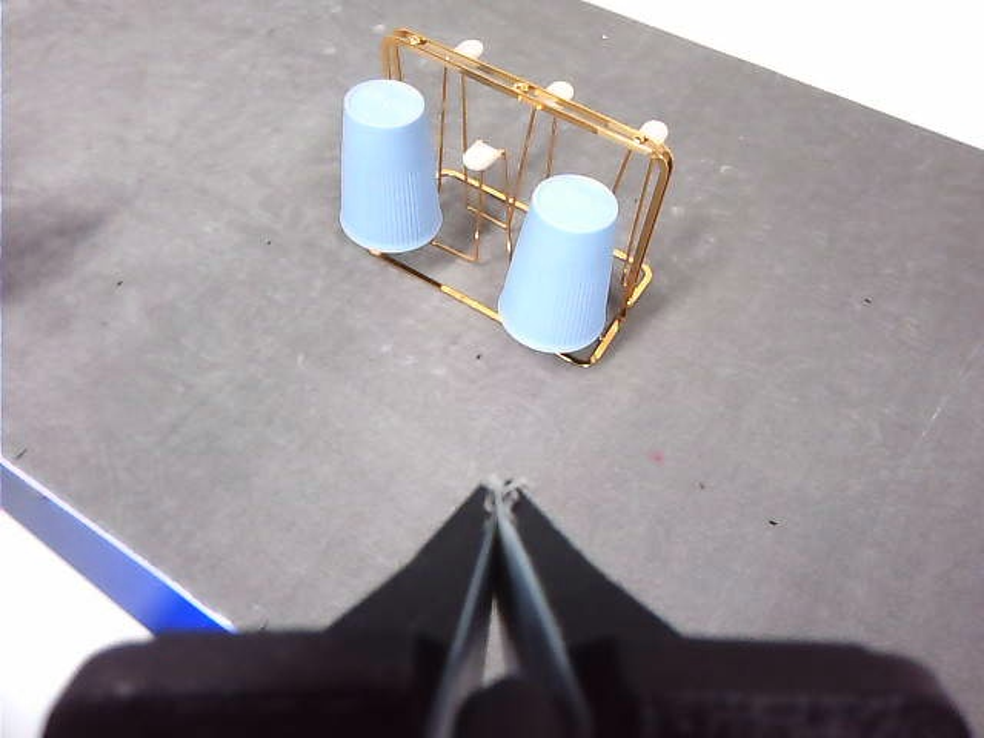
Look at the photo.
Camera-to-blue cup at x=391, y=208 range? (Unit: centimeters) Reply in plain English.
Approximately 49cm.

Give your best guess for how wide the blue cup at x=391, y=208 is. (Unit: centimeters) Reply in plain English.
Roughly 6cm.

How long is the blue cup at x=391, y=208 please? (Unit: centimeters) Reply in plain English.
close to 12cm

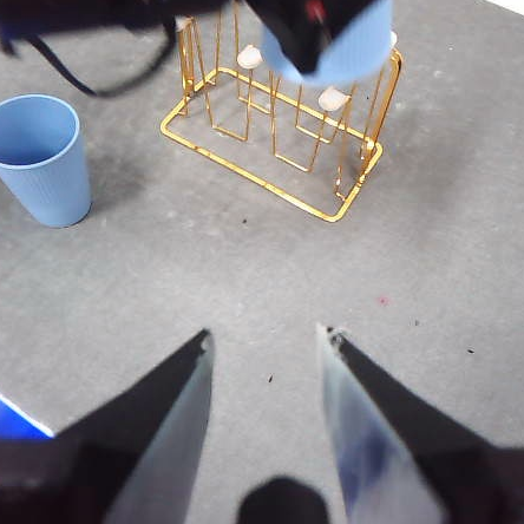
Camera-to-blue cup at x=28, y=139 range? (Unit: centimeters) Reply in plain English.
Approximately 49cm.

